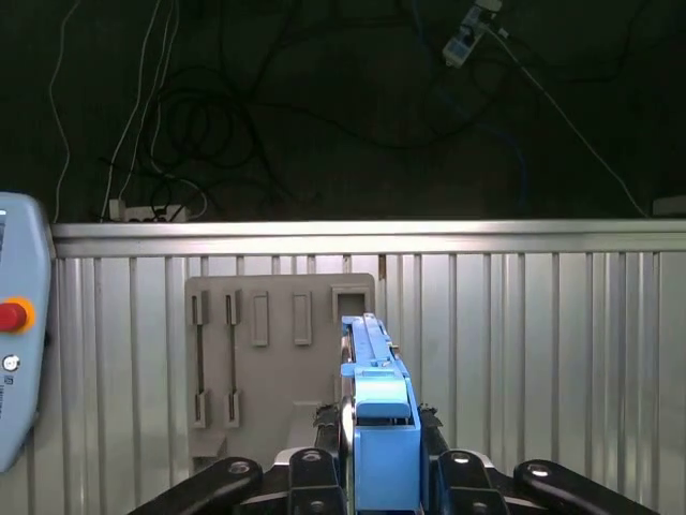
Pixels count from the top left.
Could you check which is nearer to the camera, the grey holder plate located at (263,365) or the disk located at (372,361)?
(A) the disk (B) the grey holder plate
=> (A) the disk
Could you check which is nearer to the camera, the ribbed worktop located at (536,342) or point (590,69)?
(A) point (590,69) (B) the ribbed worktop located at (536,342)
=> (B) the ribbed worktop located at (536,342)
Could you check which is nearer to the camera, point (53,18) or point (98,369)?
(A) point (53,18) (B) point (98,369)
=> (B) point (98,369)
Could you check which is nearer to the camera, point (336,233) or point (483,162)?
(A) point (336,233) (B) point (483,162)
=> (A) point (336,233)
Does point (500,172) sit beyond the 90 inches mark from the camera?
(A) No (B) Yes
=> (A) No
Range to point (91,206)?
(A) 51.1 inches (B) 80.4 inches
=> (A) 51.1 inches
